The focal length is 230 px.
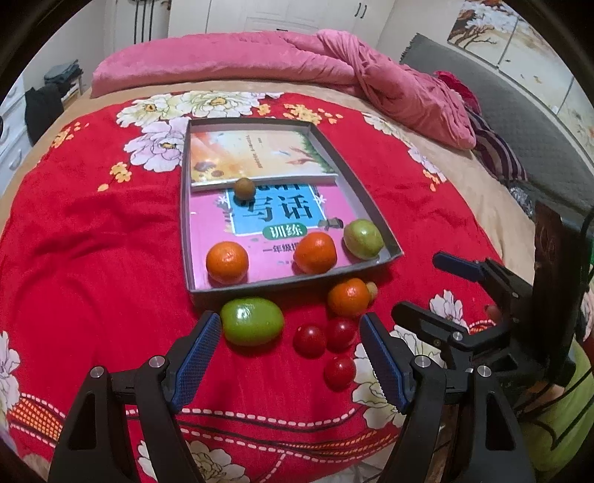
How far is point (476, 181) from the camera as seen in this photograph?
566mm

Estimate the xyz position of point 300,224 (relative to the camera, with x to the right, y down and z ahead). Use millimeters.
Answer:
(10, -35, 264)

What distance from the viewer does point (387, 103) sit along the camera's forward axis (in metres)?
0.580

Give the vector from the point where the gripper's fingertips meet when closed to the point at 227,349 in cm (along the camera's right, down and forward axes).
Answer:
(-5.4, 4.5, 4.6)

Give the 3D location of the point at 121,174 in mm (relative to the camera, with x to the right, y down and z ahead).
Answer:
(-230, -108, 232)

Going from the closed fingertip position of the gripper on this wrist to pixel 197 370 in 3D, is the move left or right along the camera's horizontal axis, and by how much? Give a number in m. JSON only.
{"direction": "left", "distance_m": 0.040}

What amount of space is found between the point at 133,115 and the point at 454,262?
561 millimetres

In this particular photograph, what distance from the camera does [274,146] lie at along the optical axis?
0.334m

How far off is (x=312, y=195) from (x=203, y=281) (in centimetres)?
17.9

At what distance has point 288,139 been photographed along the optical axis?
35.4 centimetres

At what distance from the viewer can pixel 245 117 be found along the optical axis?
33.3 centimetres

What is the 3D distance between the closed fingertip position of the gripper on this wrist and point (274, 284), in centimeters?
5.5

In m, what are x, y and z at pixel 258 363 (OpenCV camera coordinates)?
(-0.029, 0.093, 0.179)

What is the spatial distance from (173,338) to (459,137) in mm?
994

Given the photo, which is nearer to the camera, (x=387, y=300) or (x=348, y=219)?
(x=387, y=300)

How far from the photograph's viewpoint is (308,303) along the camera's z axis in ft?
0.719

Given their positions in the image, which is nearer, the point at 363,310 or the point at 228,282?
the point at 228,282

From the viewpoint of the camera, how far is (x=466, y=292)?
275 millimetres

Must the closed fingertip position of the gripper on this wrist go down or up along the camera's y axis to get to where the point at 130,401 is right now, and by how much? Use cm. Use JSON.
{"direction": "down", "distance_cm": 2.2}

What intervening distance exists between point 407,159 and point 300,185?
0.953ft

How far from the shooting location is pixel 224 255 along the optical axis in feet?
0.610

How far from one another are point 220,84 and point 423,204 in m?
0.598

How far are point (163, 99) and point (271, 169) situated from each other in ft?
1.107

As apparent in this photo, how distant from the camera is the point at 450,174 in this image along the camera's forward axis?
1.626ft

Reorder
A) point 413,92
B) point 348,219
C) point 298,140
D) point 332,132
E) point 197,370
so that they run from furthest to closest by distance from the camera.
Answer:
point 413,92
point 332,132
point 298,140
point 348,219
point 197,370

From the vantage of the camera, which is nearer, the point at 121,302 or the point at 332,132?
the point at 121,302

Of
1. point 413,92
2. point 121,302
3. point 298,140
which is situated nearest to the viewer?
point 121,302
